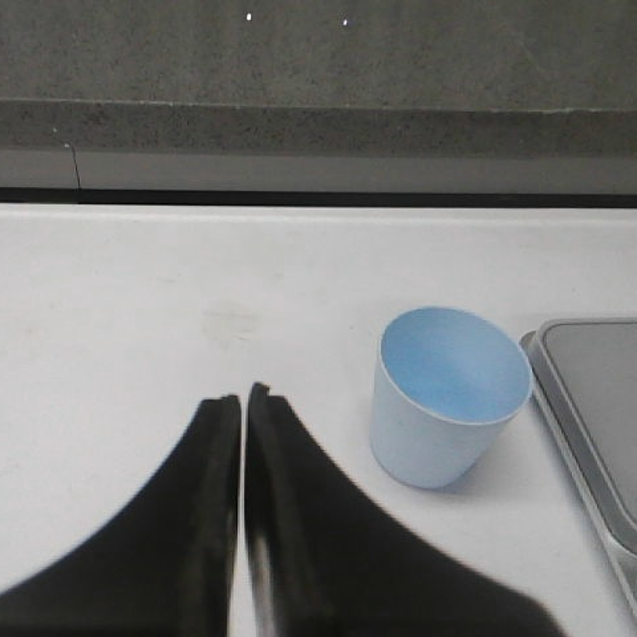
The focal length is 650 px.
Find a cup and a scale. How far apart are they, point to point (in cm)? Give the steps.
Cup: at (451, 377), depth ~ 37.8 cm
Scale: at (600, 370), depth ~ 38.8 cm
Offset across the image ~ 9.0 cm
Depth offset = 38.8 - 37.8 = 1.0 cm
Distance = sqrt(offset across the image**2 + depth offset**2) = sqrt(9.0**2 + 1.0**2) = 9.1 cm
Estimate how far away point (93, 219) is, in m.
0.52
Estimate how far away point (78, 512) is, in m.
0.35
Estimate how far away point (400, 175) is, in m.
0.54
